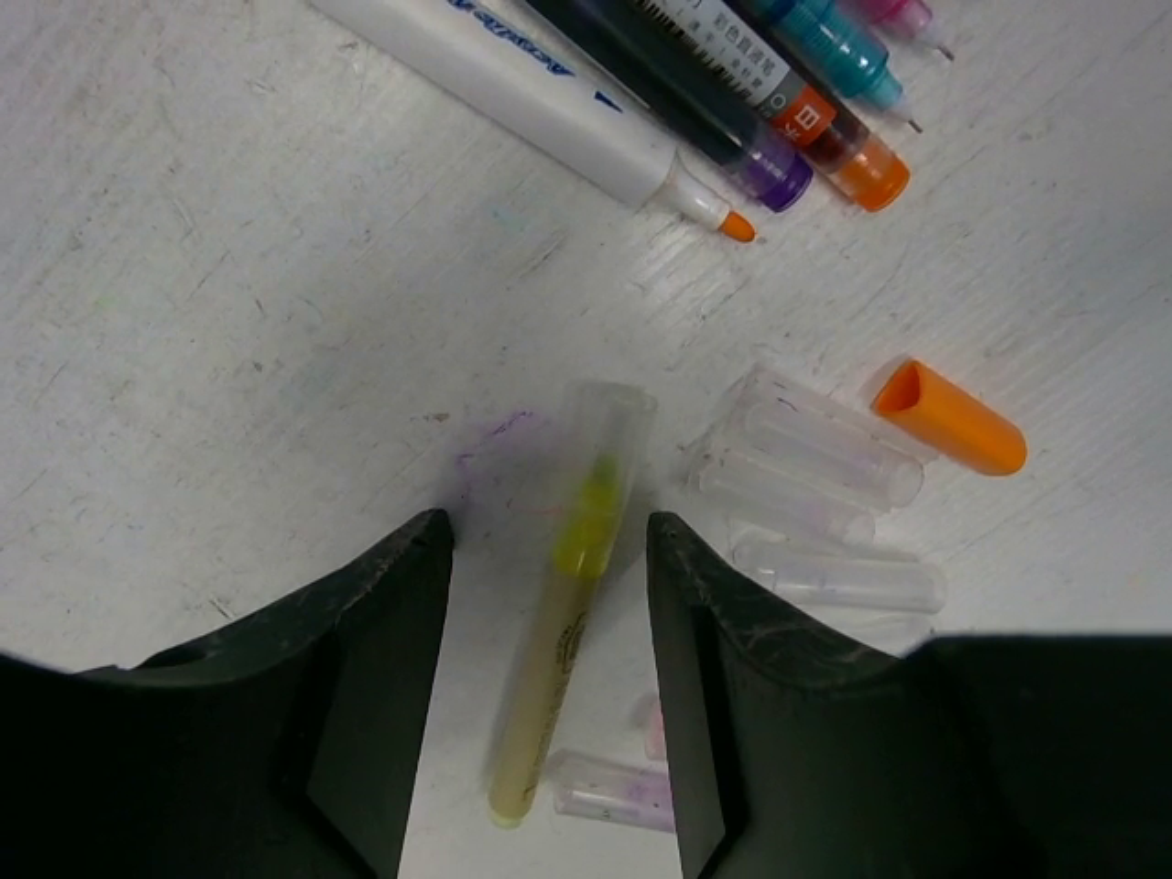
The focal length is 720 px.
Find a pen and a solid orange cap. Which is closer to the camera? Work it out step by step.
Pen: pixel (453, 41), depth ~ 10.3 cm
Solid orange cap: pixel (918, 398), depth ~ 13.6 cm
Compare the depths: 10.3 < 13.6
Closer to the camera: pen
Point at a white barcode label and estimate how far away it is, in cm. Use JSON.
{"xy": [729, 55], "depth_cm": 10.9}
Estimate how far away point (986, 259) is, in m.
0.14
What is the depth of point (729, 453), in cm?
14.7
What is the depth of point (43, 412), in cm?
13.3
